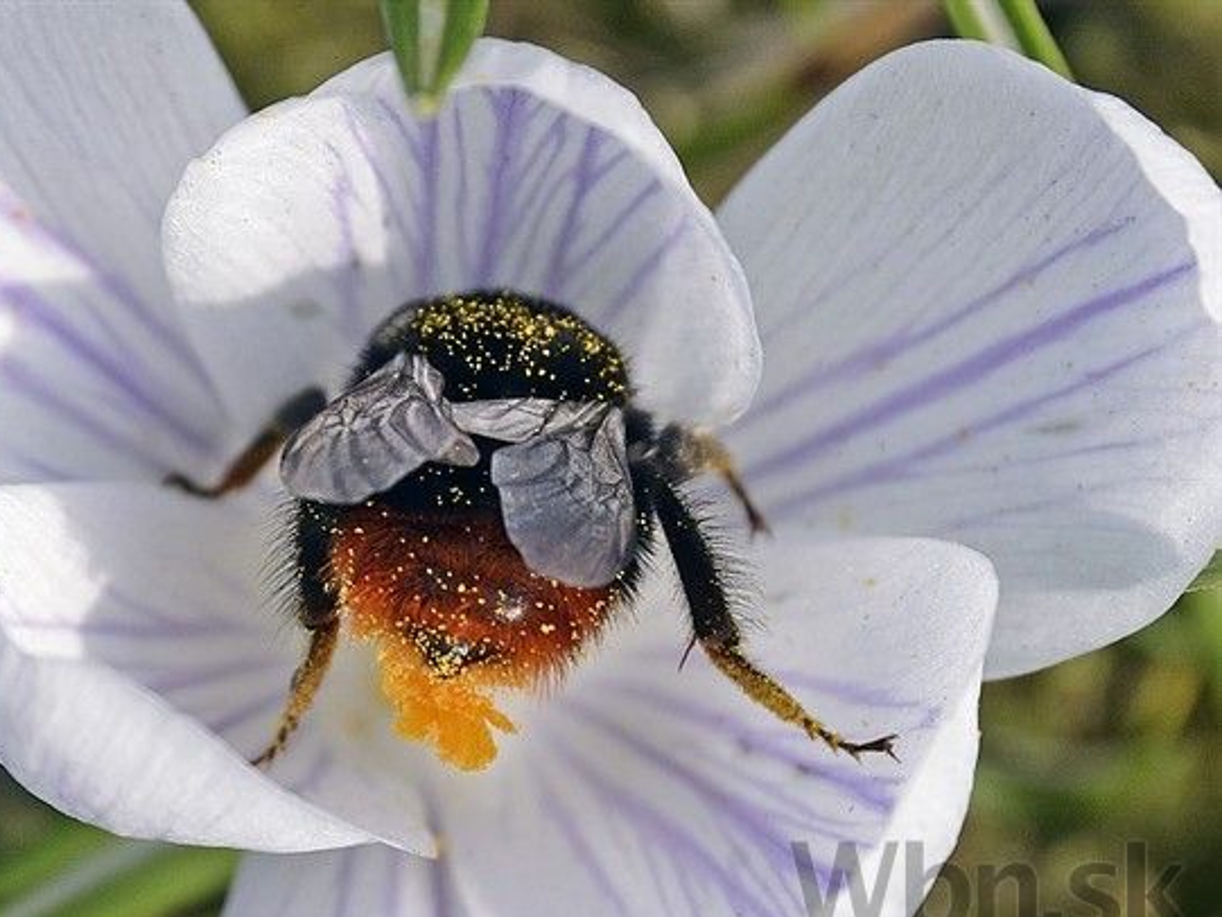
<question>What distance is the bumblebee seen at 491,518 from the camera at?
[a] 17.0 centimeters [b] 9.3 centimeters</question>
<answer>[b] 9.3 centimeters</answer>
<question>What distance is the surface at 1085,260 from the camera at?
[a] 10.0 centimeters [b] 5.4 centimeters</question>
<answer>[a] 10.0 centimeters</answer>
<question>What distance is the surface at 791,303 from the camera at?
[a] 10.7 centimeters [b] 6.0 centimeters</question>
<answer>[a] 10.7 centimeters</answer>
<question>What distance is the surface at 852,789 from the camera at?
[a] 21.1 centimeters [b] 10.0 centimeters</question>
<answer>[b] 10.0 centimeters</answer>
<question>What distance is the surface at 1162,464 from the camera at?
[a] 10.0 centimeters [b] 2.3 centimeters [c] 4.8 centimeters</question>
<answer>[a] 10.0 centimeters</answer>
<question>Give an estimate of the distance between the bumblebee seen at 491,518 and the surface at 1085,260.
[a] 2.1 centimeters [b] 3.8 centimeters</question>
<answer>[a] 2.1 centimeters</answer>
